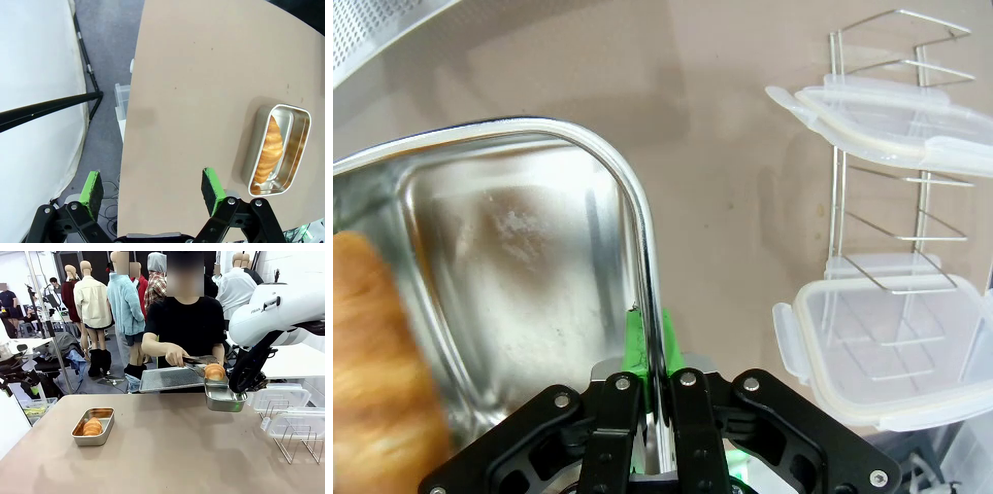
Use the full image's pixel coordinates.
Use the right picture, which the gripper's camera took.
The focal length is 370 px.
Of the spot at pixel (x=927, y=399) and the spot at pixel (x=526, y=83), the one with the larger depth is the spot at pixel (x=526, y=83).
The spot at pixel (x=832, y=123) has a depth from the camera of 15.8 centimetres.
The z-distance from the camera to the spot at pixel (x=714, y=275) is 33.2 centimetres.
The spot at pixel (x=932, y=97) has a depth from the camera of 25.5 centimetres.
Of the two, the spot at pixel (x=754, y=48) and the spot at pixel (x=352, y=144), the farther is the spot at pixel (x=352, y=144).
The spot at pixel (x=352, y=144) lies at a distance from the spot at pixel (x=714, y=275) of about 43.4 centimetres.
